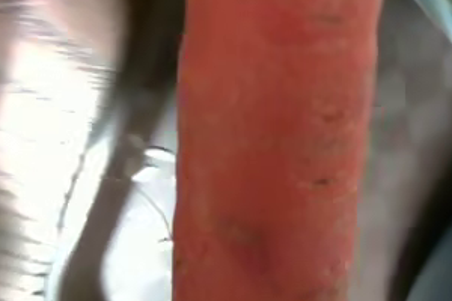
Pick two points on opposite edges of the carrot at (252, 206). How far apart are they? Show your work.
Real span ≈ 2.6 cm
Endpoints: (178, 202), (354, 213)
Apparent span = √((354 − 178)² + (213 − 202)²) = 176 px
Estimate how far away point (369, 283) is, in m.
0.177
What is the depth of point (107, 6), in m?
0.114
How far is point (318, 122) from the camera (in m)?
0.066
